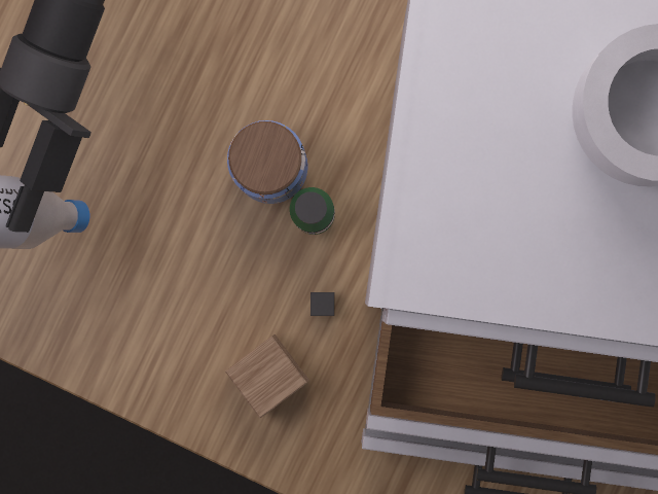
How far from the camera would you say the surface at [545, 120] is? -> ~0.99 m
How far does the camera sit from the surface at [255, 267]? -> ~1.36 m
Which is closer: the surface at [545, 449], the surface at [83, 281]? -> The surface at [545, 449]
How far is the cube at [267, 376] from where the picture was taken? -> ~1.30 m
Give me the range from the camera to the block at [322, 304]. -> ~1.34 m
How far does the camera sit from the surface at [632, 417]? -> ~1.25 m
